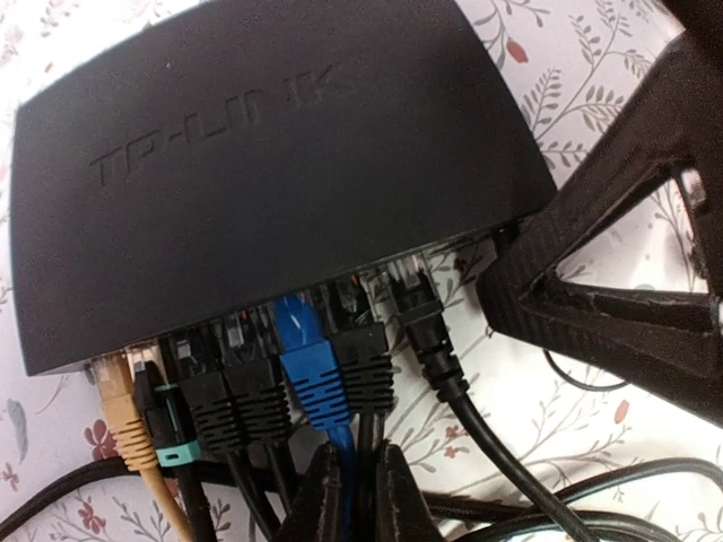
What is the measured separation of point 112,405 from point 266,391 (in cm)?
4.7

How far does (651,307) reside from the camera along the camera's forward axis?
69 mm

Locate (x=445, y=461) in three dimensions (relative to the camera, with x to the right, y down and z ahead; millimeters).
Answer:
(25, 57, 100)

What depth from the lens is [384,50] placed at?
0.094 m

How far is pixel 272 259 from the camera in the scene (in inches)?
3.35

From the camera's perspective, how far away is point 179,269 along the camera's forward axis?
0.085 metres

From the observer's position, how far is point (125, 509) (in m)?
0.099

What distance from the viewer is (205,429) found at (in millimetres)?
89

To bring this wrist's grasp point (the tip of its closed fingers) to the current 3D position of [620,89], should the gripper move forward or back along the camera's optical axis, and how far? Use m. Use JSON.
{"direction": "forward", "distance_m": 0.023}

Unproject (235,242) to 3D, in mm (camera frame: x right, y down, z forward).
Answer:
(-28, -5, 86)

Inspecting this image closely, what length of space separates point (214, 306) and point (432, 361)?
2.11 inches

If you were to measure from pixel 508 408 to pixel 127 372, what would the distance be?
0.360 feet

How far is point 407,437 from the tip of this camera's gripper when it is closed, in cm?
1.6

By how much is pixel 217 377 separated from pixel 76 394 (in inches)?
2.74

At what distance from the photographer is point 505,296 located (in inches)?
3.56

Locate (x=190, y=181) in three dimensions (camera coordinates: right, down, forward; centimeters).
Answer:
(-4.2, -2.1, 8.9)

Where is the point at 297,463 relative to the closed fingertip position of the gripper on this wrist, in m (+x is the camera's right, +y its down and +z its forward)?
(-0.018, 0.006, 0.008)

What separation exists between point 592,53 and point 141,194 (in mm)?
168

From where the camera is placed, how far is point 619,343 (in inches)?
2.50

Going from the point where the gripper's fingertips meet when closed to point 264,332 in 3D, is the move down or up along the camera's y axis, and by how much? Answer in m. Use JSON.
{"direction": "up", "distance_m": 0.035}

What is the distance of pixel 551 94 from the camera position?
11.6 centimetres

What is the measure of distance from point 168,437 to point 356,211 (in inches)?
3.00
